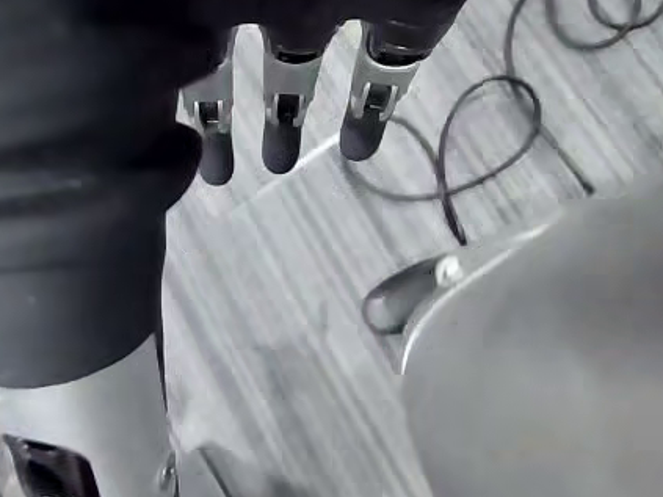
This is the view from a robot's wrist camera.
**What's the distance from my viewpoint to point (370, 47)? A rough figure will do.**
Around 14 cm.

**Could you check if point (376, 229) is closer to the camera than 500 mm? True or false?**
False.

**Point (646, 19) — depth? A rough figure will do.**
Point (646, 19) sits about 57 cm away.

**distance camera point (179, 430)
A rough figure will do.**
68 cm or so.

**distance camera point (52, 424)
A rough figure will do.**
6 cm, roughly.

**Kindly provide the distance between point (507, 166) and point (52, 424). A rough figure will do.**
Around 60 cm.

